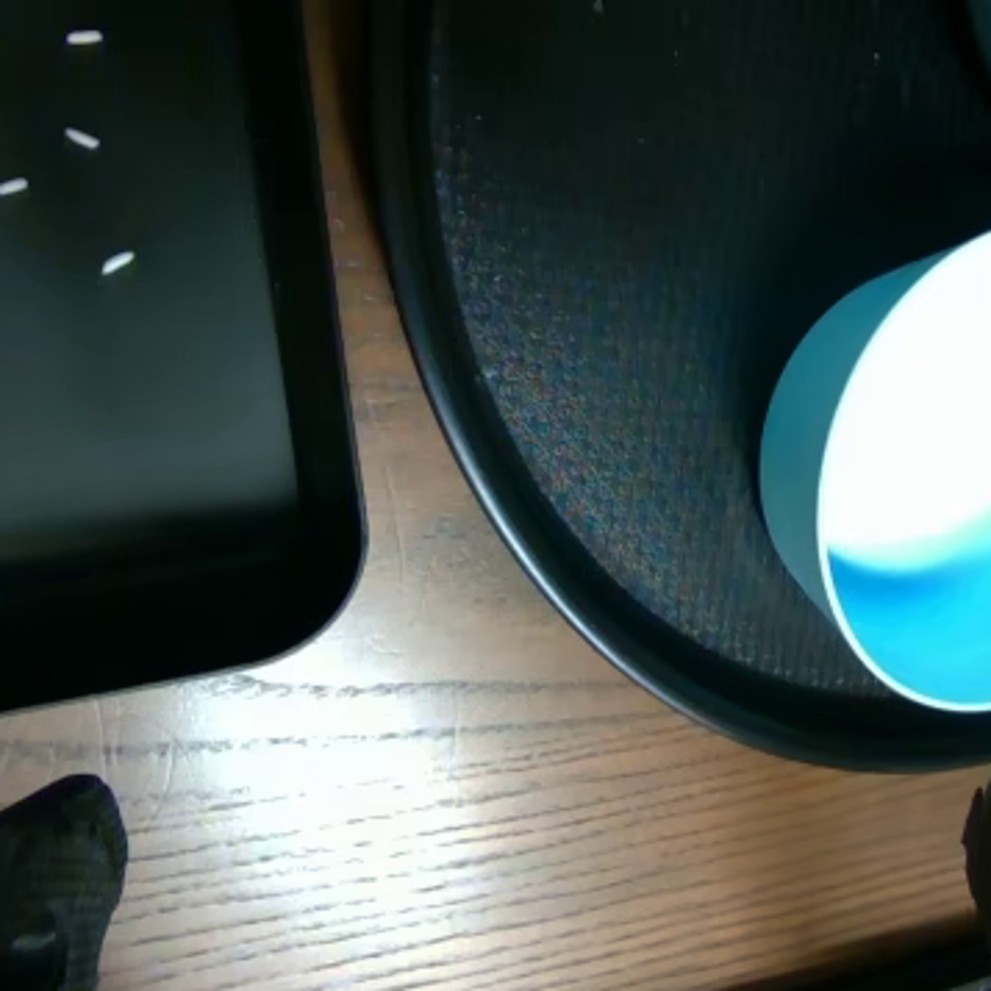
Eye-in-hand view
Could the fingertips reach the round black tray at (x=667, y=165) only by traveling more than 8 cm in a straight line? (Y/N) Y
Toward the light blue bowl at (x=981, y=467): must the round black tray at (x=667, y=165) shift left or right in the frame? right
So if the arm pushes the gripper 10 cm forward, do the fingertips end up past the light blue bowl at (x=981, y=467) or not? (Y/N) N
